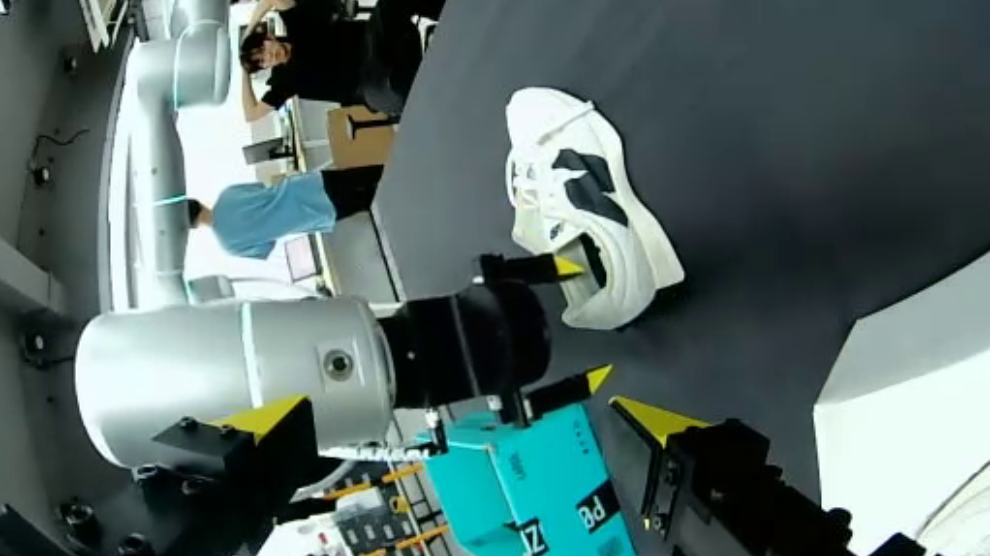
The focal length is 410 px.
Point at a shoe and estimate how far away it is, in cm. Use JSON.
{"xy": [574, 200], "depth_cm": 36.7}
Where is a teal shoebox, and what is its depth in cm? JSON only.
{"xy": [527, 493], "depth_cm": 45.4}
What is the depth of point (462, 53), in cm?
62.4
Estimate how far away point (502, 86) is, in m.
0.550
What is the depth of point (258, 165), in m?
3.444
